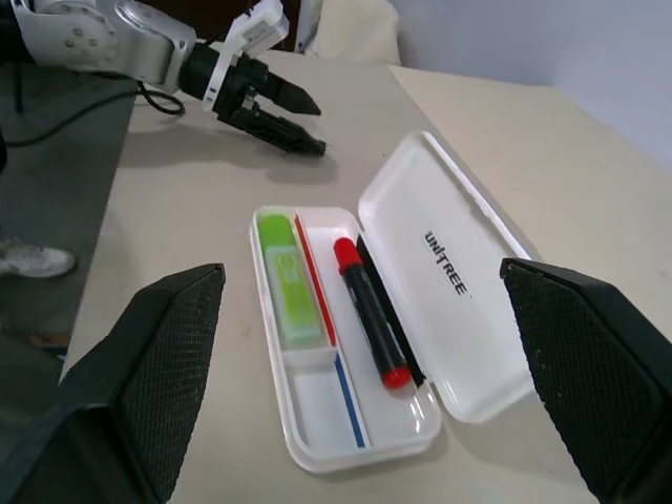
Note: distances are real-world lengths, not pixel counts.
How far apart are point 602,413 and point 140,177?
35.8 cm

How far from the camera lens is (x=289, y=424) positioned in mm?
212

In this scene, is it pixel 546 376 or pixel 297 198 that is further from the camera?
pixel 297 198

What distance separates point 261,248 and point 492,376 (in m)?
0.169

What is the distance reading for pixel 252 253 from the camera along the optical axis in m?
0.308

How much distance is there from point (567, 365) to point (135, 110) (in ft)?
1.517

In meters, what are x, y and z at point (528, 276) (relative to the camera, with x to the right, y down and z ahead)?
(0.044, 0.005, 0.092)

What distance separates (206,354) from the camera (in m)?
0.089

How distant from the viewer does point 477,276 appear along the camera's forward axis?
24.2cm

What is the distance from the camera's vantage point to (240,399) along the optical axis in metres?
0.220

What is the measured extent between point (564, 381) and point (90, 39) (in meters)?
0.387

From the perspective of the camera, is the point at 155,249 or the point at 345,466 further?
the point at 155,249

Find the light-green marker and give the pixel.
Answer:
[289,277]

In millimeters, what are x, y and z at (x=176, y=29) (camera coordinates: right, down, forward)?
(-134, -194, 357)

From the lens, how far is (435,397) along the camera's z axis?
0.820 feet

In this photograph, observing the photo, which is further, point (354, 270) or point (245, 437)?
point (354, 270)

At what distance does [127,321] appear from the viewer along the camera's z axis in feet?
0.219

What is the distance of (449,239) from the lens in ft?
0.869
